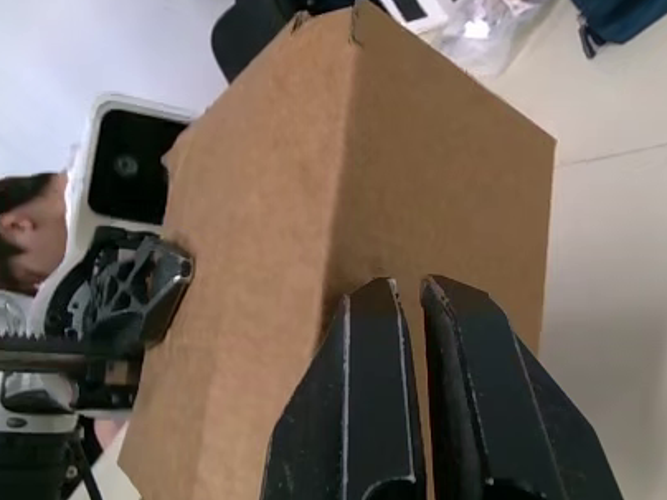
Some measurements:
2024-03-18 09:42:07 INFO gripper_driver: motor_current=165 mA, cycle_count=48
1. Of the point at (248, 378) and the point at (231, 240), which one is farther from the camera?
The point at (231, 240).
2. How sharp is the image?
Slightly blurry and soft
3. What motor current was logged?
165 mA
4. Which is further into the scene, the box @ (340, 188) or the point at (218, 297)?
The point at (218, 297).
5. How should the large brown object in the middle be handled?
Hold it firmly from both sides without squeezing hard enough to dent the cardboard.
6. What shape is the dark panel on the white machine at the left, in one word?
Rectangular
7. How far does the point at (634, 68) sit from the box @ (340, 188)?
33.1 cm.
